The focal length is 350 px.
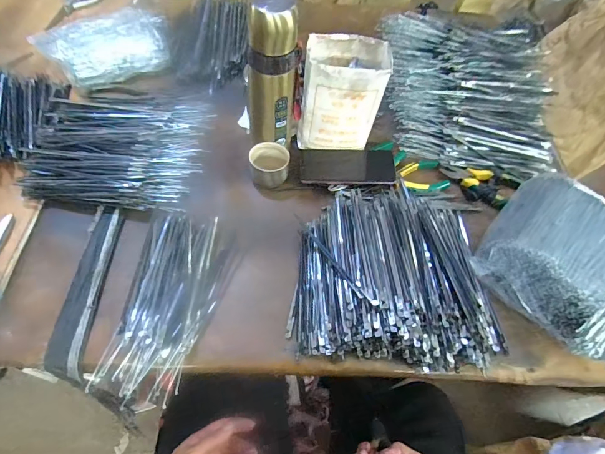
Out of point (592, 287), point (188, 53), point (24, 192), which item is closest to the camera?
point (592, 287)

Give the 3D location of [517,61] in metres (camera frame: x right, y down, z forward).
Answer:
(0.366, -0.278, 0.646)

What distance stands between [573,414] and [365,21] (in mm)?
1292

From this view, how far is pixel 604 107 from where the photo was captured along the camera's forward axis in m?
0.969

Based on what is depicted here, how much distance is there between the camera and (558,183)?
1.782 ft

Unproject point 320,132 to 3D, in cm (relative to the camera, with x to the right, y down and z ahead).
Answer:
(2.8, -14.9, 58.8)

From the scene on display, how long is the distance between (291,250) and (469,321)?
0.803ft

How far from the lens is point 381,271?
17.14 inches

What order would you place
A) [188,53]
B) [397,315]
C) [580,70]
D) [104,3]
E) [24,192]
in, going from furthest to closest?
[580,70]
[104,3]
[188,53]
[24,192]
[397,315]

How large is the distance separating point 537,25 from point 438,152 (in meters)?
1.114

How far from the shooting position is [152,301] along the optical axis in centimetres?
43.3

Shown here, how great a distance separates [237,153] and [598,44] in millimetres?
943

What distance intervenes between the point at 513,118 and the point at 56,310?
763mm

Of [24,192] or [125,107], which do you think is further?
[125,107]

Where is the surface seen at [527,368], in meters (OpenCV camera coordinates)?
(0.292, 0.186, 0.460)

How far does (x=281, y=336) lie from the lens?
44.8cm

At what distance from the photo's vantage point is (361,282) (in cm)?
42.6

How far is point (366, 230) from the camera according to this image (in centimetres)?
48.2

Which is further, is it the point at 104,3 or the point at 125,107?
the point at 104,3

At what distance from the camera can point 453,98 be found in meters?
0.609

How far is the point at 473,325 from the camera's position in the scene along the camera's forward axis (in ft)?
1.407

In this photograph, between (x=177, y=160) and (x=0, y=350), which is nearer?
(x=0, y=350)

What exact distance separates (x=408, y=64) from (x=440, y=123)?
0.404 feet
